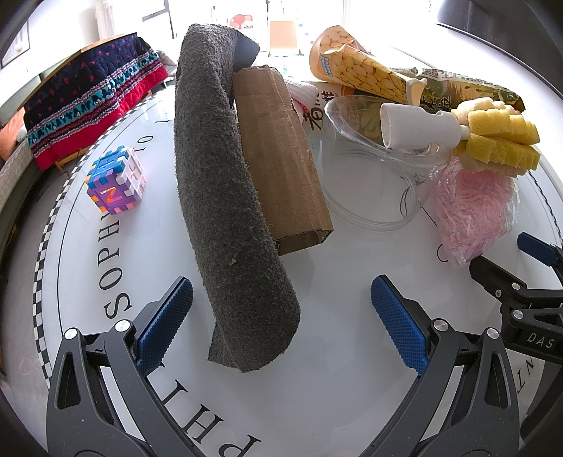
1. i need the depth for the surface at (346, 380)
82 millimetres
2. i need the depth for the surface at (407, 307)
76 millimetres
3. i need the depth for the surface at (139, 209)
142 millimetres
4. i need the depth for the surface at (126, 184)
127 millimetres
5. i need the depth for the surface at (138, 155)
184 millimetres
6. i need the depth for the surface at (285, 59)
371 millimetres
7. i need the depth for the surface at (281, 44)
1722 millimetres
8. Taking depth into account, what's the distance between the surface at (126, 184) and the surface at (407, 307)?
185 millimetres
